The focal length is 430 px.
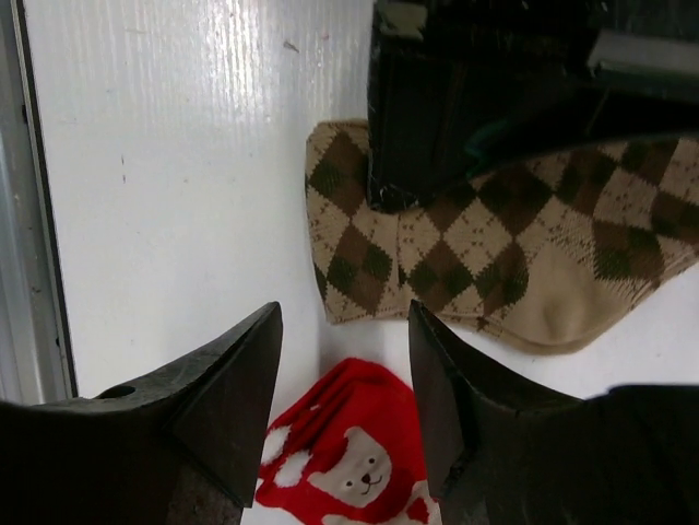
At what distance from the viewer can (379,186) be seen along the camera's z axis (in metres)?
0.166

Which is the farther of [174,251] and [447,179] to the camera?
[174,251]

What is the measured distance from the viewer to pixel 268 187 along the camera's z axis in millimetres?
190

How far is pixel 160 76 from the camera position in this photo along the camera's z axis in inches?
7.11

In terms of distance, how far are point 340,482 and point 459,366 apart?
0.149 metres

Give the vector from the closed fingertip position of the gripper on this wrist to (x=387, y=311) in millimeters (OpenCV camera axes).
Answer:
(17, 2, 21)

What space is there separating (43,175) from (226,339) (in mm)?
144

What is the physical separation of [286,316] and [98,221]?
0.095m

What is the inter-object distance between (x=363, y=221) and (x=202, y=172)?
0.076 m

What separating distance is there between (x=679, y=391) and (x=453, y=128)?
0.117 metres

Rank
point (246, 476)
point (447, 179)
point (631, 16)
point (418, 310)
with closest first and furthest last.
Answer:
point (631, 16) < point (246, 476) < point (418, 310) < point (447, 179)

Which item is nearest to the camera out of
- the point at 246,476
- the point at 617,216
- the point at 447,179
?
the point at 246,476

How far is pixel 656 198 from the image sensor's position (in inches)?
6.95

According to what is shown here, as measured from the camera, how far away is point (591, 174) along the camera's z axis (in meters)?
0.177

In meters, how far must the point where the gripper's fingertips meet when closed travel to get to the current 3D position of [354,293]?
0.020

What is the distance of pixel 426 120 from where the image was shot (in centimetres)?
13.8

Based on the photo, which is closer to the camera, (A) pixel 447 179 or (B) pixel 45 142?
(A) pixel 447 179

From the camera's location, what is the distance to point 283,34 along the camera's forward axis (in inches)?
7.01

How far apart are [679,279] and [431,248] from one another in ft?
0.399

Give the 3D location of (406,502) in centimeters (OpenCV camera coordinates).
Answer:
(2.4, 11.8, 20.8)

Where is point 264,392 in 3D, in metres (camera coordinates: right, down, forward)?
(-0.027, 0.038, 0.125)

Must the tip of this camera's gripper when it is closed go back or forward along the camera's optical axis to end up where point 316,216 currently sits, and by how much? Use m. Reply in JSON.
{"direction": "forward", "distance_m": 0.022}

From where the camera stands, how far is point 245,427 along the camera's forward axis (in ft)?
0.345

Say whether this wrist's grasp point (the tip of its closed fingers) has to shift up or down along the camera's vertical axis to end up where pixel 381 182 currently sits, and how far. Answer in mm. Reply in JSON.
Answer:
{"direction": "up", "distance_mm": 48}

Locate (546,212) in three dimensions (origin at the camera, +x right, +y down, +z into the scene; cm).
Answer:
(8.0, -2.0, 18.2)

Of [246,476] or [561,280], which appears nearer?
[246,476]

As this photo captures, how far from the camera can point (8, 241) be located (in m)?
0.191
